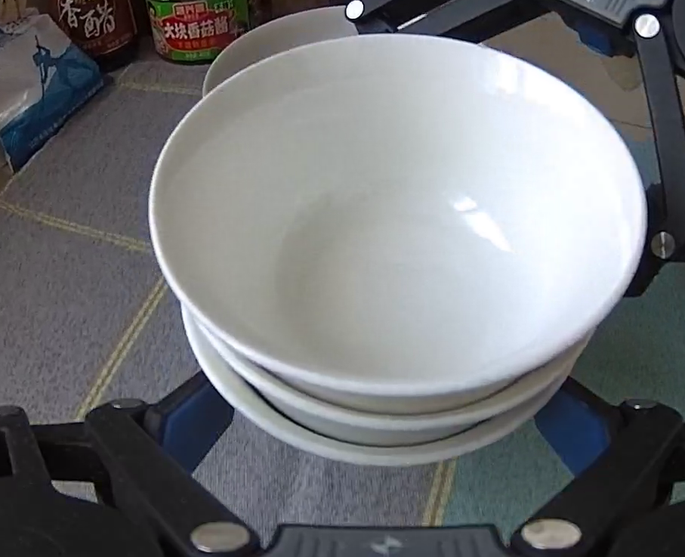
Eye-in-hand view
- Which one is deeper in the image, the grey checked mat located at column 37, row 275 or the blue-white bag located at column 7, row 69? Tell me briefly.
- My answer is the blue-white bag.
- Which one is deeper in the image, the point at column 405, row 106 or the green-lidded jar located at column 202, row 1? Tell me briefly.
- My answer is the green-lidded jar located at column 202, row 1.
- Which one is deeper in the image, the point at column 404, row 124 or the point at column 316, row 503? Tell me briefly.
- My answer is the point at column 316, row 503.
